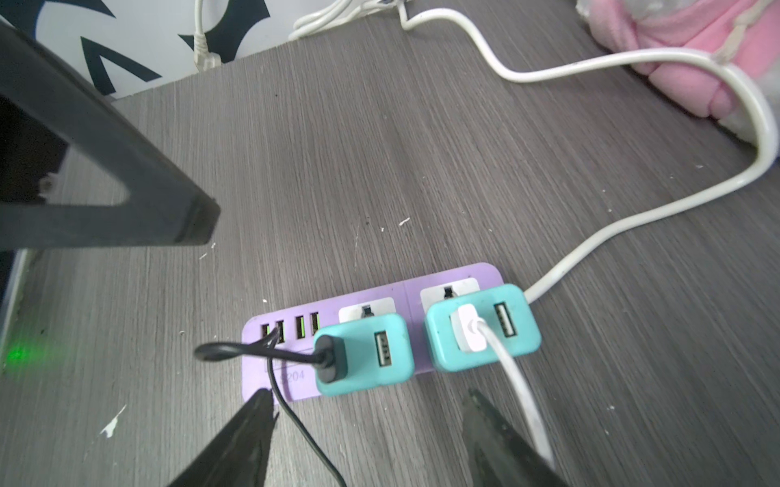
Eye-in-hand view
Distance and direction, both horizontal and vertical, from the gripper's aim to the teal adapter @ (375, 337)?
Go 0.2 centimetres to the left and 0.8 centimetres up.
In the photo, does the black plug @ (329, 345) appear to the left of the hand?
Yes
